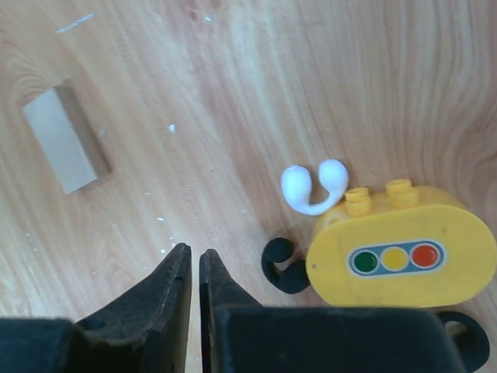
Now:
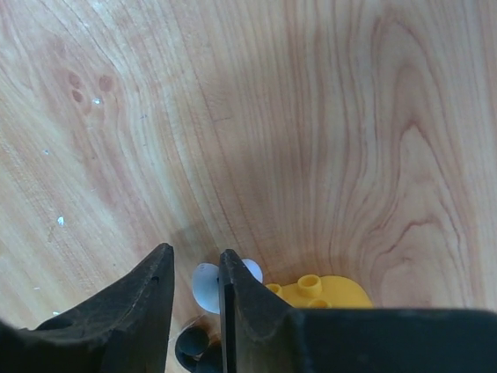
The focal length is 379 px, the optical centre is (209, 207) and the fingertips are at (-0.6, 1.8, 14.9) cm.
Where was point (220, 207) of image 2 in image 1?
[309, 111]
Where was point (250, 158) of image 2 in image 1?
[339, 61]
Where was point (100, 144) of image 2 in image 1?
[208, 56]
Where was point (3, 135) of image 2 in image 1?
[136, 54]
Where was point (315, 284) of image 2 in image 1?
[408, 193]
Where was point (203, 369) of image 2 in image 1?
[288, 278]
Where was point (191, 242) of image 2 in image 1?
[281, 148]
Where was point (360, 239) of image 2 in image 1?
[457, 143]
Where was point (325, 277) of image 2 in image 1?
[418, 185]
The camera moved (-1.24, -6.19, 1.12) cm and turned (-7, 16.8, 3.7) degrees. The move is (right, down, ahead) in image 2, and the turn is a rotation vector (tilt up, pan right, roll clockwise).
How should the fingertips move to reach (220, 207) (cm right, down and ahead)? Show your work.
Match in image 1: (309, 111)
Lens distortion: small
Without the rotation = (309, 111) rotated by (7, -16.8, -3.7) degrees = (189, 61)
Parallax in y = 61 - 207 = -146 px
Pixels from centre = 61 - 207 = -146 px
Depth = (focal length × move down - pixels from centre × move ahead) / parallax = (379 × (-6.19) - (-146) × 1.12) / (-146) = (-2346.01 - (-163.52)) / (-146) = -2182.49 / (-146) = 14.9 cm
Right of the camera = (x - centre x) × depth / focal length = (220 - 209) × 14.9 / 379 = 0.4 cm
Down from the camera = (y - centre y) × depth / focal length = (207 - 207) × 14.9 / 379 = 0.0 cm
From the fingertips = (right, down, depth) - fingertips = (0.4, 0.0, 14.9) - (-0.6, 1.8, 14.9) = (1.0, -1.8, 0.0) cm
Between the fingers? maybe
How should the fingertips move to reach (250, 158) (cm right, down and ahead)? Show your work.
Match in image 1: (339, 61)
Lens distortion: small
Without the rotation = (339, 61) rotated by (7, -16.8, -3.7) degrees = (216, 9)
Parallax in y = 9 - 158 = -149 px
Pixels from centre = 9 - 207 = -198 px
Depth = (focal length × move down - pixels from centre × move ahead) / parallax = (379 × (-6.19) - (-198) × 1.12) / (-149) = (-2346.01 - (-221.76)) / (-149) = -2124.25 / (-149) = 14.3 cm
Right of the camera = (x - centre x) × depth / focal length = (250 - 209) × 14.3 / 379 = 1.5 cm
Down from the camera = (y - centre y) × depth / focal length = (158 - 207) × 14.3 / 379 = -1.8 cm
From the fingertips = (right, down, depth) - fingertips = (1.5, -1.8, 14.3) - (-0.6, 1.8, 14.9) = (2.1, -3.6, -0.6) cm
Between the fingers? no
